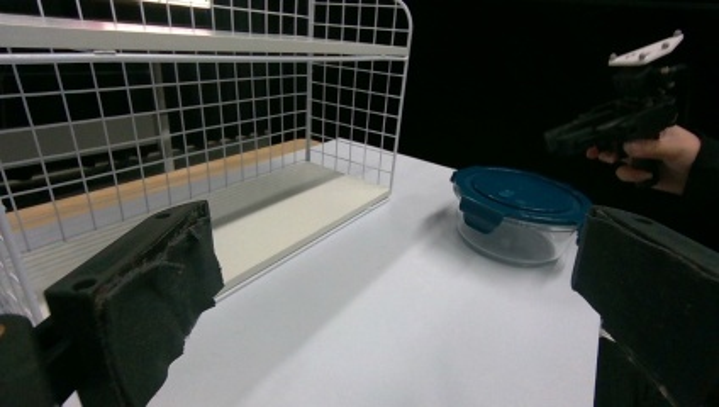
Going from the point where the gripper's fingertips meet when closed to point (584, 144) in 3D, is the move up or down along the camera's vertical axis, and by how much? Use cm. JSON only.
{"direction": "up", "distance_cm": 7.7}

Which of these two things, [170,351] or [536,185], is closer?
[170,351]

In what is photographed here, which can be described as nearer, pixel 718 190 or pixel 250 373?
pixel 250 373

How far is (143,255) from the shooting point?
6.7 cm

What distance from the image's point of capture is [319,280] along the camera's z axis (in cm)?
34.4

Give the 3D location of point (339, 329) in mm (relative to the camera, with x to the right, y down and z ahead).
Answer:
(-16, 99, 291)

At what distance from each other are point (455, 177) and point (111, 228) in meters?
0.368

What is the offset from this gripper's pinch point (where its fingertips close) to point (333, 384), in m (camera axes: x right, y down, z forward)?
(-0.027, 0.113, 0.132)

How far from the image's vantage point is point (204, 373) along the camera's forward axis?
0.243 metres

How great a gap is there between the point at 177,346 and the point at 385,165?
586mm

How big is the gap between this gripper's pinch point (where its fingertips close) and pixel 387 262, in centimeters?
27.5

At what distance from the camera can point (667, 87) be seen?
397mm

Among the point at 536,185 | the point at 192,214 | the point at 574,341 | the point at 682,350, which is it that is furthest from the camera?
the point at 536,185

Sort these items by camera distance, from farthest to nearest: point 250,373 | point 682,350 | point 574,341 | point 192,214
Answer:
point 574,341
point 250,373
point 192,214
point 682,350

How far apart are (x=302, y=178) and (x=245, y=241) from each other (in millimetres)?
176

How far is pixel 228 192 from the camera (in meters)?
0.458

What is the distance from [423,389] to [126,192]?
0.402 m

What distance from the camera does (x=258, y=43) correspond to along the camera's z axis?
0.278m

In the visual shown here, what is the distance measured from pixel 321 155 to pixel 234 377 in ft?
1.533

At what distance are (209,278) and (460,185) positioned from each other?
1.154 ft

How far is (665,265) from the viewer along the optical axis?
0.064m

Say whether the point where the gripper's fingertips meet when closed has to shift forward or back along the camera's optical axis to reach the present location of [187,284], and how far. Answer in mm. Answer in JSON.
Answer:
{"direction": "back", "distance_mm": 34}

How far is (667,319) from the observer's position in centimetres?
6.4

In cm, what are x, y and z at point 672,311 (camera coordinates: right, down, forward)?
(5.4, 1.9, 6.3)

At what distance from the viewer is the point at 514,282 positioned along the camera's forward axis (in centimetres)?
36.8

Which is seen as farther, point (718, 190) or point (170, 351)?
point (718, 190)

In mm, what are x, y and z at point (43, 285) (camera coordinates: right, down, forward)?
(-244, 63, 281)
